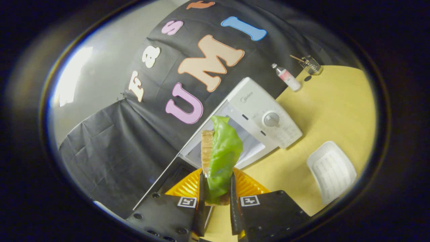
Between the green-leafed sandwich at column 220, row 158 and the microwave oven at column 259, row 117, the one closer to the camera is the green-leafed sandwich.
Seen from the camera, point column 183, row 155 lies at a depth of 0.421 m.
Looking at point column 148, row 85 and point column 231, row 110, the one further back is point column 148, row 85.
The distance from the green-leafed sandwich at column 220, row 158 to the microwave oven at column 259, row 117 is 0.185 m.
The distance separating point column 306, row 127 and point column 148, row 85 is roughly 1.071 m.
